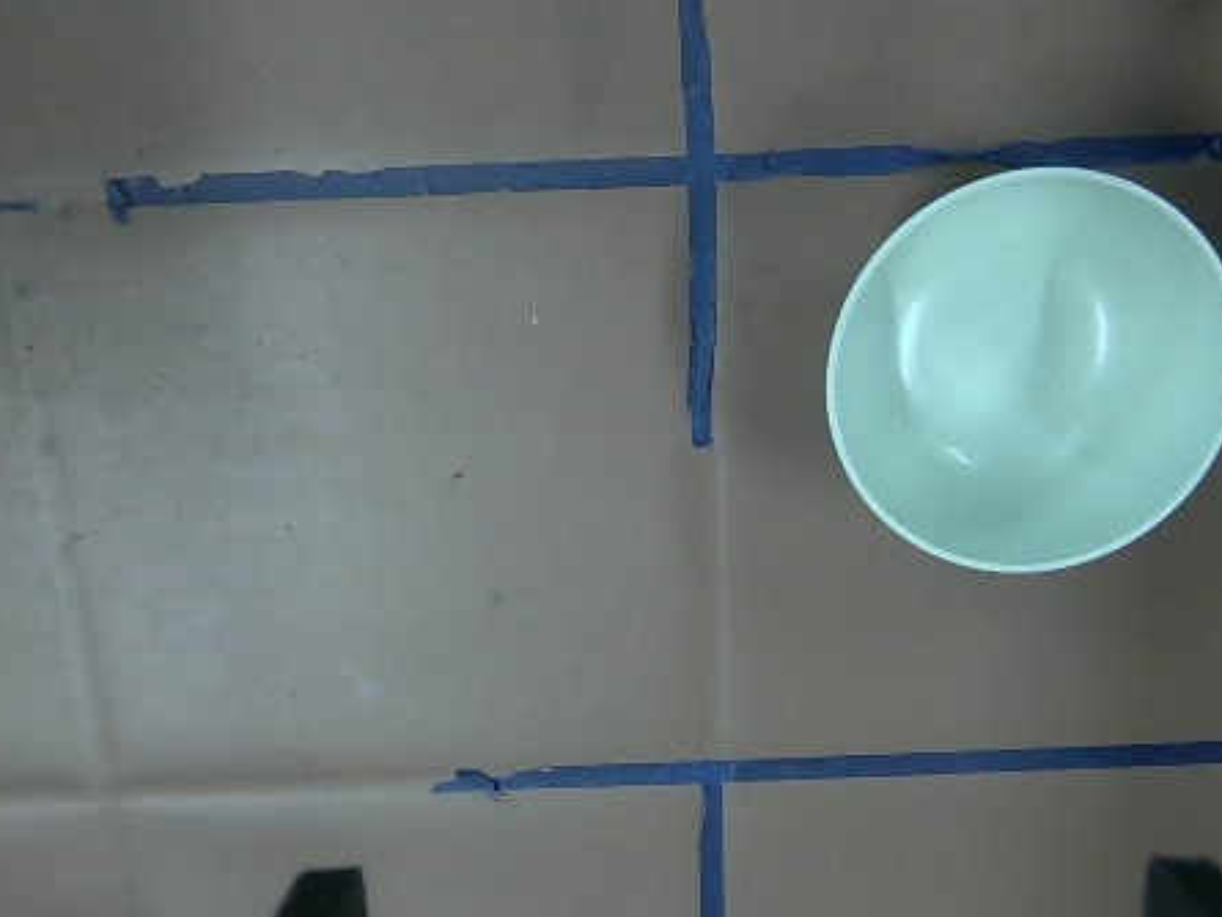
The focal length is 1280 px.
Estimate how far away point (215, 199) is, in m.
0.44
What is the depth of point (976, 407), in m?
0.46
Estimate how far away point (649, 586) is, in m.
0.48
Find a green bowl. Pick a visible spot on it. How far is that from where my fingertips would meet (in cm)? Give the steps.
Where the fingertips would meet: pixel (747, 893), depth ≈ 16.0 cm
Green bowl: pixel (1036, 366), depth ≈ 45.4 cm
Ahead = object depth - fingertip depth = 45.4 - 16.0 = 29.4 cm
Right of the fingertips ≈ 12.4 cm
Down from the fingertips ≈ -8.2 cm
Distance = √(ahead² + right² + down²) = √(29.4² + 12.4² + (-8.2)²) = 32.9 cm
